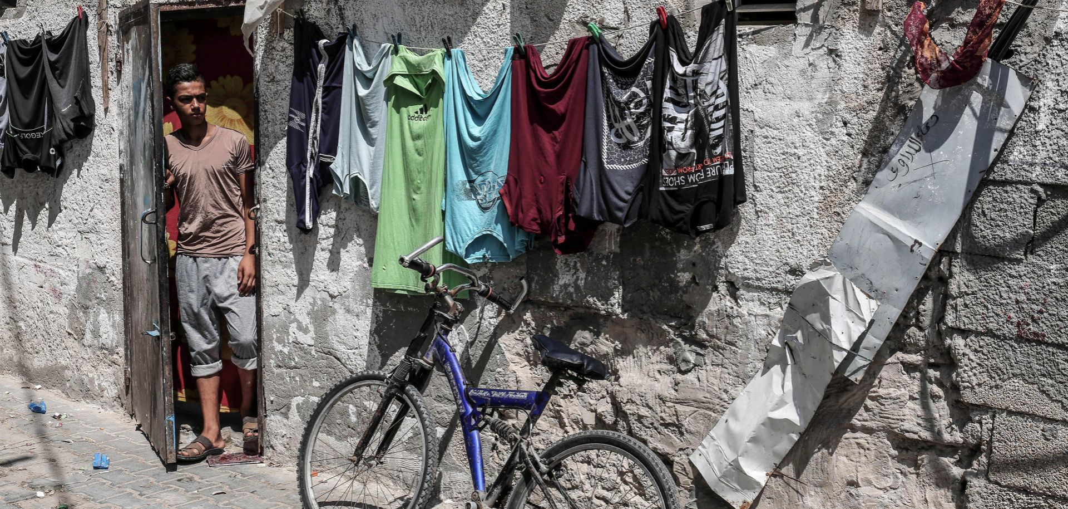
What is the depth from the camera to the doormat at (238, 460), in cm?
496.9
